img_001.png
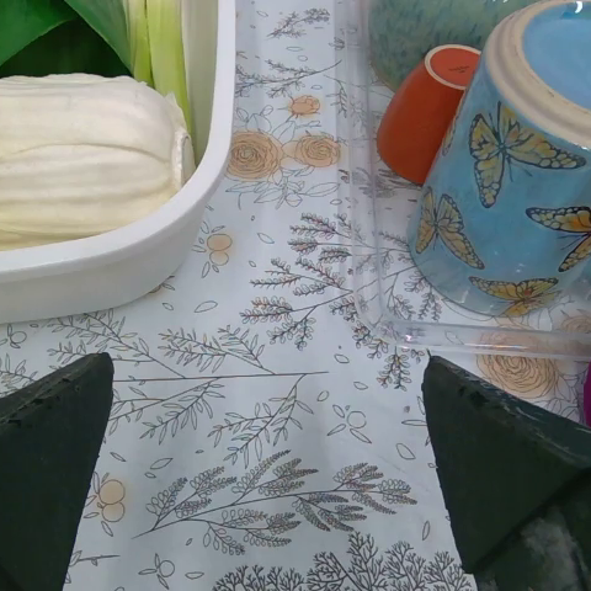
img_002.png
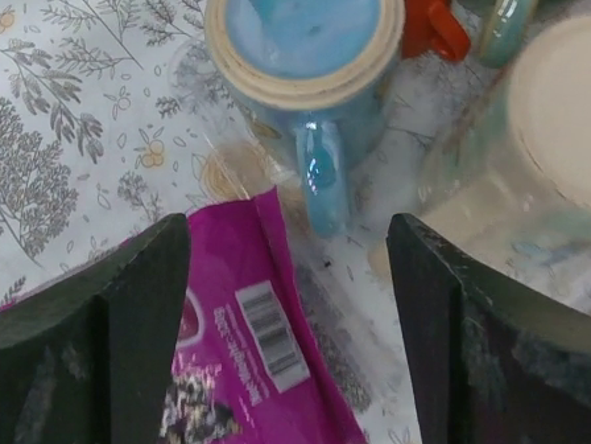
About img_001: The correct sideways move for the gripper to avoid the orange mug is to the left.
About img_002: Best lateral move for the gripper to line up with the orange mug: right.
